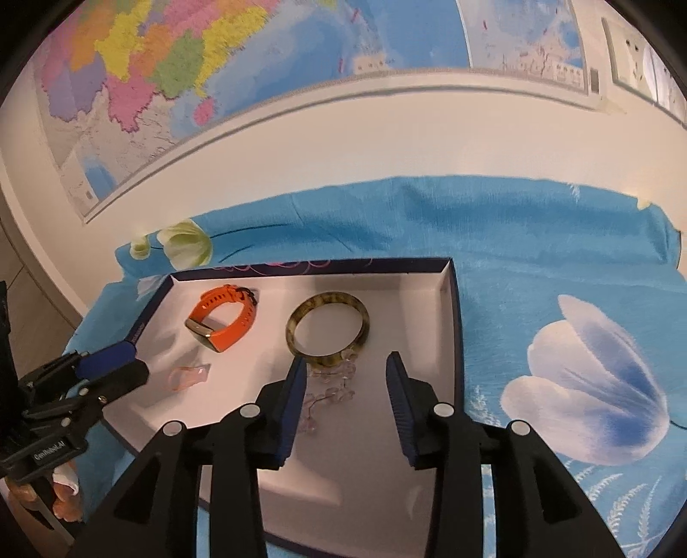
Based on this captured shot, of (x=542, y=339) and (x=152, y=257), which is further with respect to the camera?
(x=152, y=257)

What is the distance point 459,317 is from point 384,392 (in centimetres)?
6.3

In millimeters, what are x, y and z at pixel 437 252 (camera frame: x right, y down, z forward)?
(93, -45, 251)

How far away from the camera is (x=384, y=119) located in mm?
205

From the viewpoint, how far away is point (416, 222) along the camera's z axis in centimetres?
25.1

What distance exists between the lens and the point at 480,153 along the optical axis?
20.6 cm

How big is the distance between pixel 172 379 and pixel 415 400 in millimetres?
211

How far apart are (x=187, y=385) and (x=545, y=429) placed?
0.259 metres

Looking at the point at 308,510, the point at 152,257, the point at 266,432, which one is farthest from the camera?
the point at 152,257

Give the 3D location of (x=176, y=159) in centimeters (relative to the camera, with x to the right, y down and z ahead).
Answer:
(-22.5, -18.4, 26.2)

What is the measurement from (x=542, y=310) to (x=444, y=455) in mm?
153

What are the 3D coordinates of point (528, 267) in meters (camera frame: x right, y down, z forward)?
(0.155, -0.025, 0.183)

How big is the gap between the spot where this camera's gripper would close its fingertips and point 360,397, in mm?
34

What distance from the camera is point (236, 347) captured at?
200 mm

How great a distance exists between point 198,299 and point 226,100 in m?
0.223

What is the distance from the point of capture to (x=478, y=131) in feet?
0.625

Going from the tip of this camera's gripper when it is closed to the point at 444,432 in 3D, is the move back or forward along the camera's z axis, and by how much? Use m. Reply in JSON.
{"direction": "back", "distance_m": 0.059}

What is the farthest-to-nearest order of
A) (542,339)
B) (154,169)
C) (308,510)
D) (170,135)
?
(154,169)
(170,135)
(542,339)
(308,510)

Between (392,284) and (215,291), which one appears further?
(215,291)

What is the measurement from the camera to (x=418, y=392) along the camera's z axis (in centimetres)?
9.0

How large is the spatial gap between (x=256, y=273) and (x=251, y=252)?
0.111 meters

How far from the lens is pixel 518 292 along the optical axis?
0.169 meters

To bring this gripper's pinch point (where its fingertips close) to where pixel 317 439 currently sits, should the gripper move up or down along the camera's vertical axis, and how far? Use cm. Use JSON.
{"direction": "down", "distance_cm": 4.7}

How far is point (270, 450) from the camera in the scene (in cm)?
6.7

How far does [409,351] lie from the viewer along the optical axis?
16.5 cm

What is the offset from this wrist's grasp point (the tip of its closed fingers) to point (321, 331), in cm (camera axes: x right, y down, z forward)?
(-1.8, -1.1, 6.3)

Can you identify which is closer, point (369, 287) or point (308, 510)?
point (308, 510)
